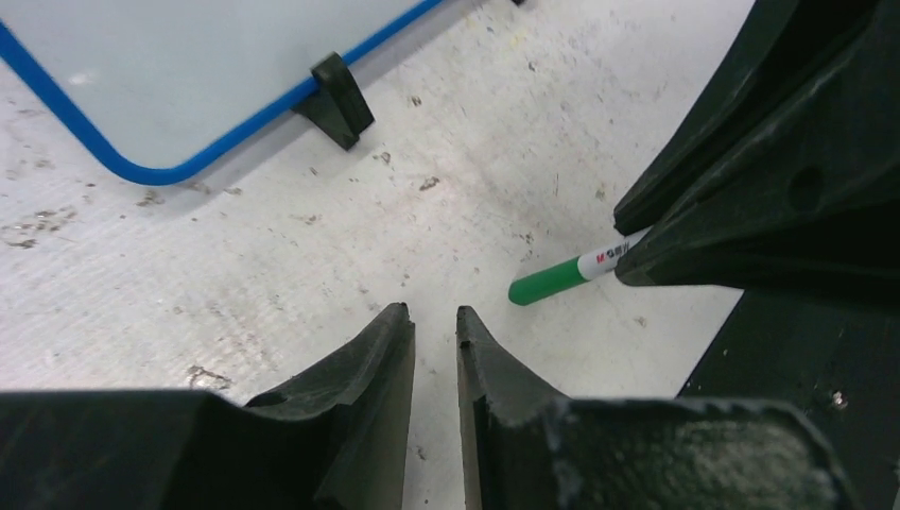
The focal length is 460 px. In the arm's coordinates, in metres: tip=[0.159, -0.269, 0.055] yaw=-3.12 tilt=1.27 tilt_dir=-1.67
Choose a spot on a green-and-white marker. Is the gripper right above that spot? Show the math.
Green-and-white marker: at (580, 270)
Going straight down, the gripper lands at: (398, 337)
Error right in the picture ~ 0.055 m
Error up in the picture ~ 0.020 m
Picture right, in the arm's axes = (cos(yaw), sin(yaw)) = (cos(-3.12), sin(-3.12)) = (-1.000, -0.022)
Picture up, in the arm's axes = (-sin(yaw), cos(yaw)) = (0.022, -1.000)
Move = error right * picture right + error up * picture up = 0.055 * (-1.000, -0.022) + 0.020 * (0.022, -1.000) = (-0.055, -0.021) m
Target = tip + move = (0.159, -0.269) + (-0.055, -0.021) = (0.104, -0.290) m
Distance to move = sqrt((-0.055)**2 + (-0.021)**2) = 0.059 m
Lined up (within 0.02 m)? 0.059 >= 0.02, so no
